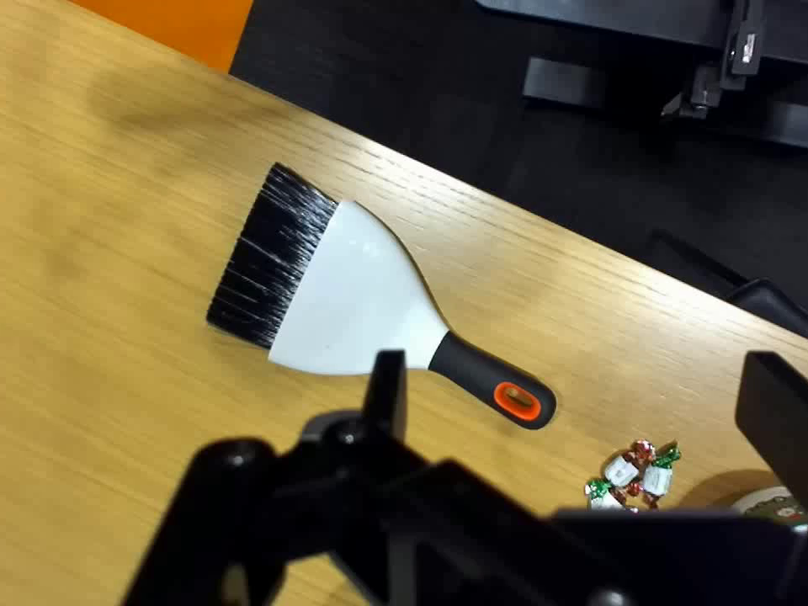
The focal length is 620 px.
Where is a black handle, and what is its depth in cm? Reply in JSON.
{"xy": [504, 388], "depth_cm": 46.8}
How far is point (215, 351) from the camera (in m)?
0.531
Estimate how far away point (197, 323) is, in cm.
53.1
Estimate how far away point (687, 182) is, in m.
1.238
